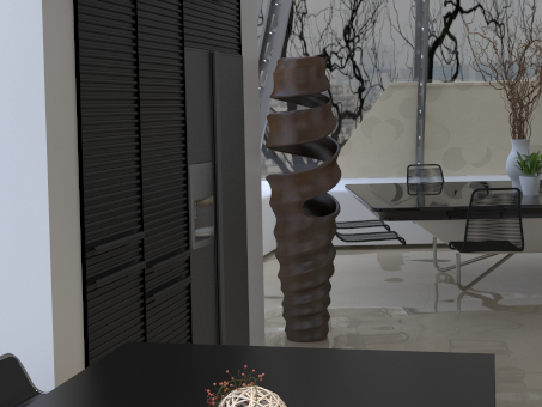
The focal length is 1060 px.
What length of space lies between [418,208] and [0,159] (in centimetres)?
472

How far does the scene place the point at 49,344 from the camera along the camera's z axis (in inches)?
140

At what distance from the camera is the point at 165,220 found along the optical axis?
4660 mm

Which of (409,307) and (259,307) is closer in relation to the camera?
(259,307)

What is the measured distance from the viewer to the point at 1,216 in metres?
3.55

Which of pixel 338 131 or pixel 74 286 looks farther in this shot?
pixel 338 131

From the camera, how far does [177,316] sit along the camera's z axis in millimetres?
4803

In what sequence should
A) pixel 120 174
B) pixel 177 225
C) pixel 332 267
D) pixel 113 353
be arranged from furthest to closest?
pixel 332 267 > pixel 177 225 > pixel 120 174 > pixel 113 353

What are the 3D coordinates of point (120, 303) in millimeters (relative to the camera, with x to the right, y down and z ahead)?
(-587, 388, 4120)

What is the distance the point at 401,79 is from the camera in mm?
11309

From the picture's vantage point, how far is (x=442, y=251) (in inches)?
431

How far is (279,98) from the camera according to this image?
22.9 ft

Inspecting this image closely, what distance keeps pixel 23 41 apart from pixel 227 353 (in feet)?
4.38

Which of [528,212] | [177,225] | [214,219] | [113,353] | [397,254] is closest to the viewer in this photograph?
[113,353]

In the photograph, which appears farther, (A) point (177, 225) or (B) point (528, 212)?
(B) point (528, 212)

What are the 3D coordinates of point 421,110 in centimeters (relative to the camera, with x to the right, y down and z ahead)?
(158, -98, 1121)

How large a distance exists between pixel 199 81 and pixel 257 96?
120 cm

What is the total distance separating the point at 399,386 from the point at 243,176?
3.46 m

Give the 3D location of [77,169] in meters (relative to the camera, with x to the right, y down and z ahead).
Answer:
(-0.69, -0.12, 3.73)

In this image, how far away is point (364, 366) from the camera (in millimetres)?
2673

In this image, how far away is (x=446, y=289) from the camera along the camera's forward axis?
8763mm

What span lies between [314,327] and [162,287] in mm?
2394

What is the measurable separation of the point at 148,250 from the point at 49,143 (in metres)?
1.05
